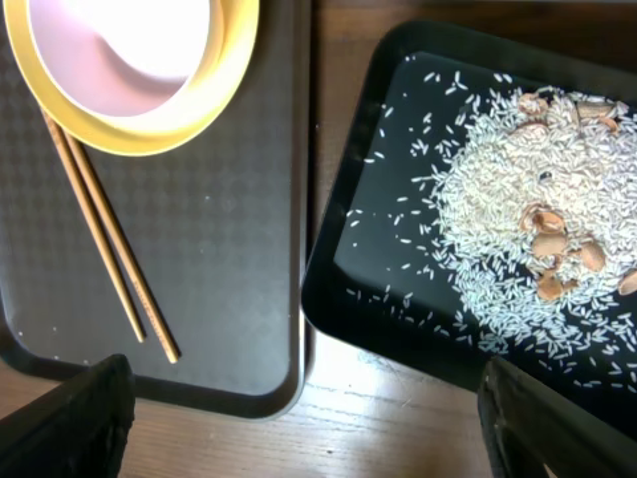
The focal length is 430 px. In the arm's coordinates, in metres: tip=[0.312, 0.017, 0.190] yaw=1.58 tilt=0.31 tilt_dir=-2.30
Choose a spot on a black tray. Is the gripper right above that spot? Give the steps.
Black tray: pixel (356, 252)
Where the gripper would land: (373, 226)
Error right in the image ~ -0.011 m
Error up in the image ~ -0.020 m
Image right, in the arm's axes = (cos(yaw), sin(yaw)) = (cos(1.58), sin(1.58)) = (-0.009, 1.000)
Image up, in the arm's axes = (-sin(yaw), cos(yaw)) = (-1.000, -0.009)
Move = error right * image right + error up * image up = -0.011 * (-0.009, 1.000) + (-0.020) * (-1.000, -0.009) = (0.020, -0.011) m
Goal = tip + move = (0.312, 0.017) + (0.020, -0.011) = (0.332, 0.006) m
Length of the move = sqrt(0.020**2 + (-0.011)**2) = 0.023 m
Lined up (within 0.02 m)? 0.023 >= 0.02, so no
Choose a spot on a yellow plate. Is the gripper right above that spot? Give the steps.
Yellow plate: pixel (126, 144)
Where the gripper would land: (373, 226)
Error right in the image ~ -0.173 m
Error up in the image ~ 0.053 m
Image right, in the arm's axes = (cos(yaw), sin(yaw)) = (cos(1.58), sin(1.58)) = (-0.009, 1.000)
Image up, in the arm's axes = (-sin(yaw), cos(yaw)) = (-1.000, -0.009)
Move = error right * image right + error up * image up = -0.173 * (-0.009, 1.000) + 0.053 * (-1.000, -0.009) = (-0.051, -0.173) m
Goal = tip + move = (0.312, 0.017) + (-0.051, -0.173) = (0.261, -0.156) m
Length of the move = sqrt((-0.051)**2 + (-0.173)**2) = 0.180 m
Lined up (within 0.02 m)? 0.180 >= 0.02, so no
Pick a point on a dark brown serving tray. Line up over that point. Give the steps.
Dark brown serving tray: pixel (206, 198)
Where the gripper would land: (373, 226)
Error right in the image ~ -0.120 m
Error up in the image ~ 0.014 m
Image right, in the arm's axes = (cos(yaw), sin(yaw)) = (cos(1.58), sin(1.58)) = (-0.009, 1.000)
Image up, in the arm's axes = (-sin(yaw), cos(yaw)) = (-1.000, -0.009)
Move = error right * image right + error up * image up = -0.120 * (-0.009, 1.000) + 0.014 * (-1.000, -0.009) = (-0.013, -0.120) m
Goal = tip + move = (0.312, 0.017) + (-0.013, -0.120) = (0.299, -0.103) m
Length of the move = sqrt((-0.013)**2 + (-0.120)**2) = 0.121 m
Lined up to begin with (within 0.02 m)? 0.121 >= 0.02, so no
